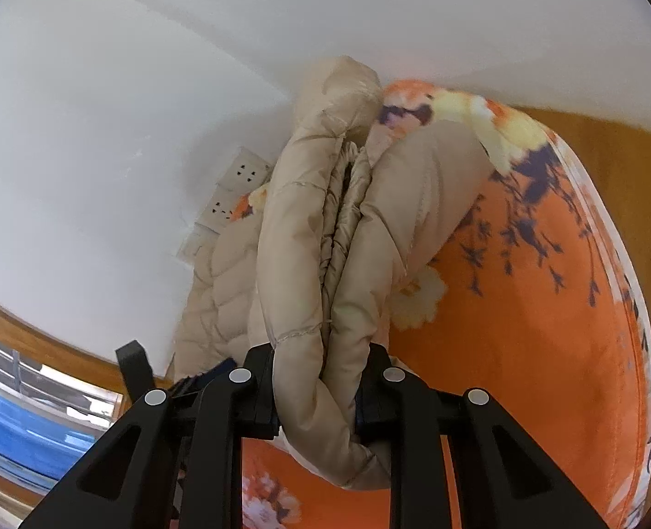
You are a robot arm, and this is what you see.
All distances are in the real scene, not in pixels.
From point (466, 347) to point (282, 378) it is 5.5 inches.
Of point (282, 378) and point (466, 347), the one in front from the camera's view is point (282, 378).
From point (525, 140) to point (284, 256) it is 8.5 inches.
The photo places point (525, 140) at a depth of 6.5 inches.
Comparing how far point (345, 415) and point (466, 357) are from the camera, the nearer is point (345, 415).
